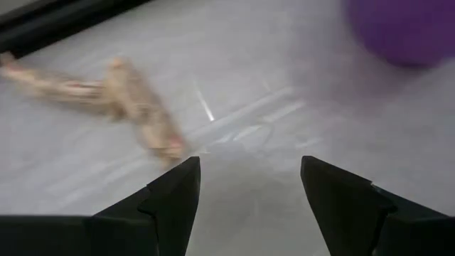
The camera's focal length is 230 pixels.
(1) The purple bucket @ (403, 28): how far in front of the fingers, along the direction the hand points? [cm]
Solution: around 6 cm
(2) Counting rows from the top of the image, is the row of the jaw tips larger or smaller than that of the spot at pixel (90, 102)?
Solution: larger
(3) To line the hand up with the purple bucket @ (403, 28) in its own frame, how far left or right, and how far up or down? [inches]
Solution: 4 in right, 3 in up
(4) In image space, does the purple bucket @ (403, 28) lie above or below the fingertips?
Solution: above
